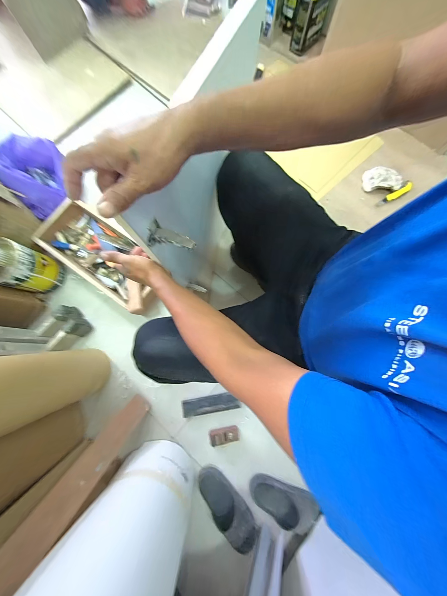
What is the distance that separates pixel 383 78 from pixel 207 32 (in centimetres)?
164.0

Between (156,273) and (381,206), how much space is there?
1.017 m

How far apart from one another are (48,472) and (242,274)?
3.008 feet

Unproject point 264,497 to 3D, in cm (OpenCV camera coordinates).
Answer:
(13.7, 67.4, 65.8)

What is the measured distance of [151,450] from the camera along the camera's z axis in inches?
25.84

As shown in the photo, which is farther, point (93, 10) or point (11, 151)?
point (93, 10)

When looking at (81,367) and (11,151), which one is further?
(11,151)

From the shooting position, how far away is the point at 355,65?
197mm

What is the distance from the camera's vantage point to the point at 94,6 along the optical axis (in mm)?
1074

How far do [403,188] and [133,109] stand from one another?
4.528ft

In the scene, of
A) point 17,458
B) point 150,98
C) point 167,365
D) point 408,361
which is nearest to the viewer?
point 408,361

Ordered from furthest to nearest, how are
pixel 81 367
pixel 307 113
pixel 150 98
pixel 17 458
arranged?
1. pixel 150 98
2. pixel 81 367
3. pixel 17 458
4. pixel 307 113

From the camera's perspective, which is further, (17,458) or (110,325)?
(110,325)

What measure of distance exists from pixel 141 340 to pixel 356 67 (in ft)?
1.481

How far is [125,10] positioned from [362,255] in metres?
1.944

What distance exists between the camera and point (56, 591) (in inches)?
17.75

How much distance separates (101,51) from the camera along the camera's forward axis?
1.096m

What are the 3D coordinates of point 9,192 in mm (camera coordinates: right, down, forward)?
(-794, -391, 723)

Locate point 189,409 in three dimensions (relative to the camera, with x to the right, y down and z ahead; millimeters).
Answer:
(-127, 414, 725)

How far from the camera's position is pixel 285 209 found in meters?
0.425

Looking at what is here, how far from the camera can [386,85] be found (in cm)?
20.0

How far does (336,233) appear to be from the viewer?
431mm

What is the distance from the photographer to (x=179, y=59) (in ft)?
3.699
